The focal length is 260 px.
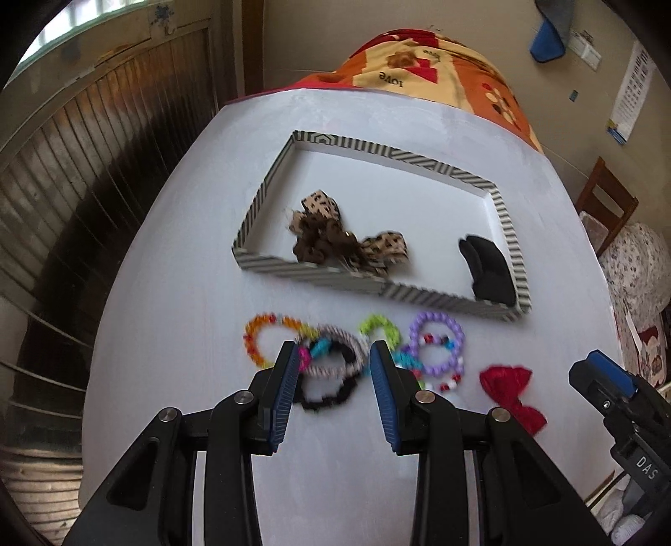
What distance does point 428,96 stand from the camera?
392 millimetres

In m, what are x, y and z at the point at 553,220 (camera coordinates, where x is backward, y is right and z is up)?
(-0.385, 0.457, 0.128)

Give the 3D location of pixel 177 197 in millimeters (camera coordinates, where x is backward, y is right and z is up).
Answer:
(-287, -213, 112)

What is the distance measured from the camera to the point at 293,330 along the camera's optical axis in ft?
0.756

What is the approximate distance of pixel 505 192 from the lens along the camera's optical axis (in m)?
0.385

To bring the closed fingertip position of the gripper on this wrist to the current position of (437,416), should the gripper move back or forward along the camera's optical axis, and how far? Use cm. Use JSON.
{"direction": "back", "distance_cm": 6.4}

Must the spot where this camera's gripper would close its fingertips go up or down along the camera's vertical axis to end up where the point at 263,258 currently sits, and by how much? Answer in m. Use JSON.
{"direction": "up", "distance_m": 0.055}

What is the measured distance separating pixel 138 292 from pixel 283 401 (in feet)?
0.802

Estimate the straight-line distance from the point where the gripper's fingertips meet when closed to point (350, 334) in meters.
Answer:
0.094

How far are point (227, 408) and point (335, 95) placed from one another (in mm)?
488

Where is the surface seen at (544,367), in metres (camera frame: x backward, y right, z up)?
(-0.239, 0.272, -0.112)

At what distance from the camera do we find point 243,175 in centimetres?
31.6

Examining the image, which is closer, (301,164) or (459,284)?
(459,284)

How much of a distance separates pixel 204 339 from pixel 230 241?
111 millimetres

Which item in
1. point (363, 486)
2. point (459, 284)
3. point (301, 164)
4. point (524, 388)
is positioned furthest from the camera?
point (301, 164)

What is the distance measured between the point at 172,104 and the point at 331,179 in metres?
0.390

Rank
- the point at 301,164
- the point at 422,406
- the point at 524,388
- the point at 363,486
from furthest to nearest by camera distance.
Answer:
the point at 301,164 → the point at 524,388 → the point at 363,486 → the point at 422,406

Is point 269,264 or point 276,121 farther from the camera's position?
point 276,121

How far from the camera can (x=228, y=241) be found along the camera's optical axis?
266 mm

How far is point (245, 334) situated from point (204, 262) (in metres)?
0.094

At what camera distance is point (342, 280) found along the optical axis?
237 mm

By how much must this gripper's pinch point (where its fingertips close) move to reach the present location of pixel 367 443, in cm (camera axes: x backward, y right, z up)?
(-5.9, 2.8, -10.5)

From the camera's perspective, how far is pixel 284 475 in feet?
0.553

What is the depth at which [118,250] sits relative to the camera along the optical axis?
32.2 cm

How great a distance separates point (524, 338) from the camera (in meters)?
0.254

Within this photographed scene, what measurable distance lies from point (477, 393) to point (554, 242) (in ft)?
1.173

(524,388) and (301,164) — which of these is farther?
(301,164)
